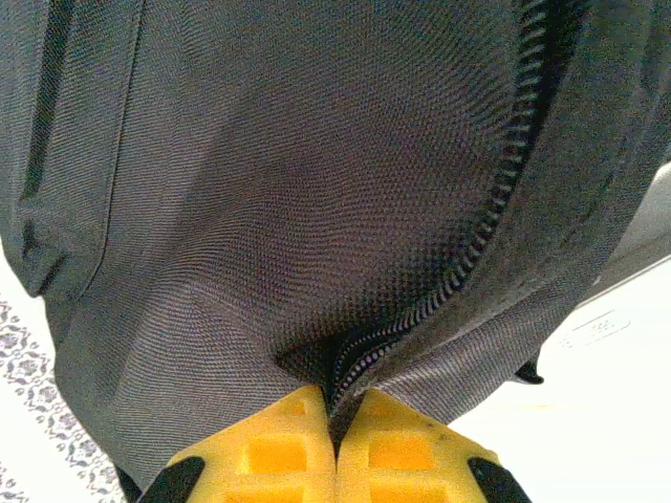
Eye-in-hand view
* **true distance the spot at column 31, row 435 to the spot at column 218, row 345:** 78.1 cm
* **true distance the spot at column 578, row 458 to the spot at column 496, row 432:** 4.8 cm
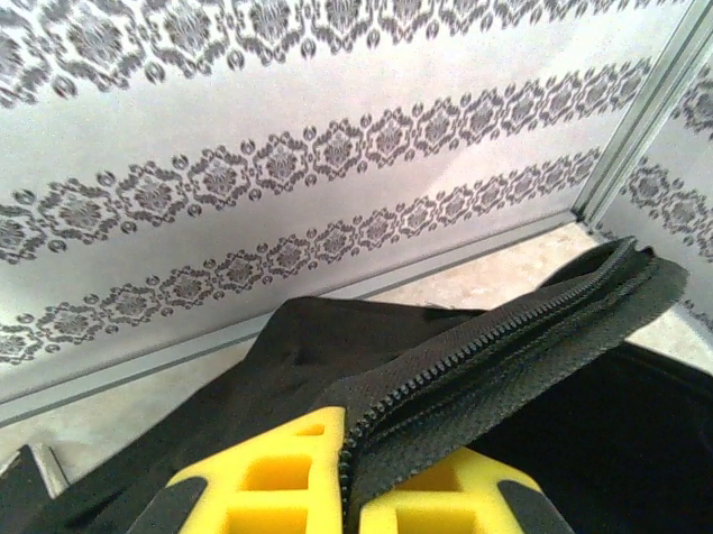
* **true distance the spot at column 100, row 379 to the spot at column 371, row 420:** 51.3 cm
* **true distance the spot at column 450, row 89 to the spot at column 474, row 84:** 2.9 cm
